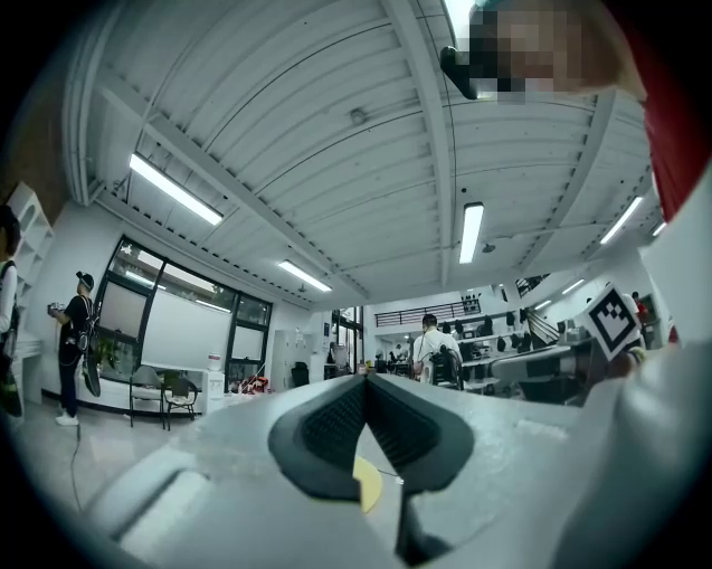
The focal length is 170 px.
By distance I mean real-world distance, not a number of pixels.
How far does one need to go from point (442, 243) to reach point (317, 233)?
1.733 meters

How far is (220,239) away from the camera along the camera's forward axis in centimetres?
221.1

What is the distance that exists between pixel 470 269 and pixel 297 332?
403.1 centimetres

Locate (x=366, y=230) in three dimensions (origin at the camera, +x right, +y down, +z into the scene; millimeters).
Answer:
(134, -725, 2202)

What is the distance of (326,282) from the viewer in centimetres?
352.5

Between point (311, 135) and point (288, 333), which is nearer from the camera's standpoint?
point (311, 135)

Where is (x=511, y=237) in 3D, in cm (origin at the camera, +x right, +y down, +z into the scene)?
(244.0, -75.2, 202.8)

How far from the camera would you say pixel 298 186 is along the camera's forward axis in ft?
5.083

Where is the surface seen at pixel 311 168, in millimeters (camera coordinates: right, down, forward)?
(-424, -1099, 1381)

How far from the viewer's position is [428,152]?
120.3cm

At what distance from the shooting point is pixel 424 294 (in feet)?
11.866

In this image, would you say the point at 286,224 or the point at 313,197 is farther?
the point at 286,224

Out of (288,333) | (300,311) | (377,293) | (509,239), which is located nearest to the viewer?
(509,239)

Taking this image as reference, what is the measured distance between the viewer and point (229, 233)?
6.888ft

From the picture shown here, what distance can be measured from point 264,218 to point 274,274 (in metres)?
1.827

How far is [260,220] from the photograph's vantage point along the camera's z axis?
5.606ft

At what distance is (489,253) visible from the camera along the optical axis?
254.6 centimetres

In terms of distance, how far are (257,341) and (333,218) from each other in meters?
3.224

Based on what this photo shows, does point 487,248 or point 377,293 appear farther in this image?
point 377,293

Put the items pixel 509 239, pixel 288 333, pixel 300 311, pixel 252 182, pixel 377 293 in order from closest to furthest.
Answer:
pixel 252 182, pixel 509 239, pixel 288 333, pixel 377 293, pixel 300 311

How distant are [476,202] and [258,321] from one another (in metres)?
4.418

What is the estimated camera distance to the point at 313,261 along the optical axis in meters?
2.508

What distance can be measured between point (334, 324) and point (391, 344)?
7.508ft
